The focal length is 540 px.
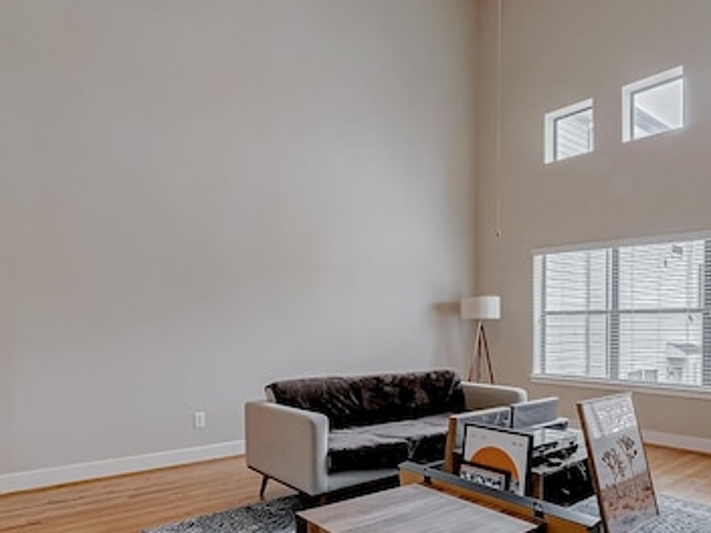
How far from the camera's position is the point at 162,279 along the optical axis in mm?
4335

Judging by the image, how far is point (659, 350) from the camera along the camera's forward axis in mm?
4742

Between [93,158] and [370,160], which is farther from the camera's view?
[370,160]

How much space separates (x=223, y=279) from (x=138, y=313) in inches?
28.1

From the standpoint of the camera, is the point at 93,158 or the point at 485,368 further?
the point at 485,368

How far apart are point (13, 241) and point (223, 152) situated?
1656mm

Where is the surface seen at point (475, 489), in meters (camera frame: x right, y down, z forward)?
(0.42, 0.78, 1.76)

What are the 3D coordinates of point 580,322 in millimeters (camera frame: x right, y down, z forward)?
(2403, 599, 5455)

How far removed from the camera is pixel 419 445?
3.25m

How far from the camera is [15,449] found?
3.67 metres

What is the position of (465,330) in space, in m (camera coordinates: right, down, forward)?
(1.33, 0.78, 6.24)

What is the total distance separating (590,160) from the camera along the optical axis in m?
5.37

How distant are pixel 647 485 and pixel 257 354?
3178mm

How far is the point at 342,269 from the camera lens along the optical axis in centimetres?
528

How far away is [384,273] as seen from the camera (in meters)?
5.59

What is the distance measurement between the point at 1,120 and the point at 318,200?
2376 millimetres

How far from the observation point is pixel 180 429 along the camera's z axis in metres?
4.28

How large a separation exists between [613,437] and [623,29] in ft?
14.0

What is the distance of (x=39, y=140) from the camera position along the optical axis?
13.1 ft

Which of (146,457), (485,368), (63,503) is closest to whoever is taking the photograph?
(63,503)

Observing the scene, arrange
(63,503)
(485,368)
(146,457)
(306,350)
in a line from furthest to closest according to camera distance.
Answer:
(485,368)
(306,350)
(146,457)
(63,503)

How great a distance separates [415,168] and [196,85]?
7.71ft
